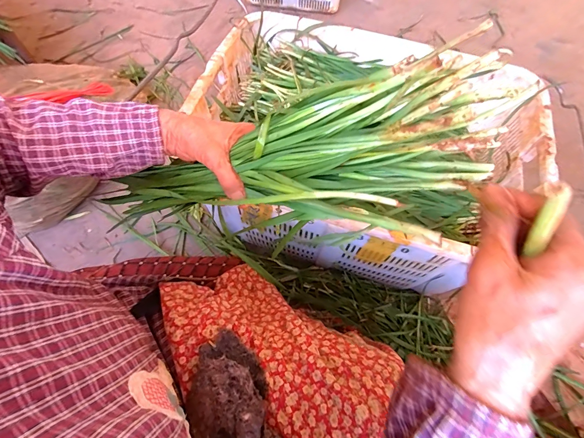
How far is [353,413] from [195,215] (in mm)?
705

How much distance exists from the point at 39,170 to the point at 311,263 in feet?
1.976

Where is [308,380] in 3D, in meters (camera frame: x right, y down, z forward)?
(0.019, 0.183, 0.352)

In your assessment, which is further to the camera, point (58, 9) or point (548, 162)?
point (58, 9)

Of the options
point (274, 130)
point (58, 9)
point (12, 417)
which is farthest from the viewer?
point (58, 9)

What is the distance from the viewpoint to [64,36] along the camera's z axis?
1309mm

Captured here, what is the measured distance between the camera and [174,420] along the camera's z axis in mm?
224

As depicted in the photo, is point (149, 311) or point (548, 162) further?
point (548, 162)

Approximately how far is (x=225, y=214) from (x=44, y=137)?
0.526m

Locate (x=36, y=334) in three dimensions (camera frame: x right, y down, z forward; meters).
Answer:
(-0.153, 0.069, 0.187)

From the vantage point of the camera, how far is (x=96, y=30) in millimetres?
1292

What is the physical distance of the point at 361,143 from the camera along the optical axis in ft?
0.782

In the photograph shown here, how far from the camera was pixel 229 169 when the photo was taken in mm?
321

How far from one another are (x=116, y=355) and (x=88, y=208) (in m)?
0.822

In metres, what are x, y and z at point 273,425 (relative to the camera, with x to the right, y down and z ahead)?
(-0.020, 0.218, 0.330)

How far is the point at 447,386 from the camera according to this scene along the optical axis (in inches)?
6.82

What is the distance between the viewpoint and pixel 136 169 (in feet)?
1.219

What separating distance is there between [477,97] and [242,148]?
0.693 feet

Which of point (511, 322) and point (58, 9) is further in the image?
point (58, 9)

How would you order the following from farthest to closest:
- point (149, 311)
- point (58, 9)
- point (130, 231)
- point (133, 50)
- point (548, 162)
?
point (58, 9) > point (133, 50) > point (130, 231) > point (548, 162) > point (149, 311)

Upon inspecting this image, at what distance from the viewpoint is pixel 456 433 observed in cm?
16.3

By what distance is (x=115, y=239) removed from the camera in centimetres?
86.2

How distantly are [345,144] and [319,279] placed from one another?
0.568 m
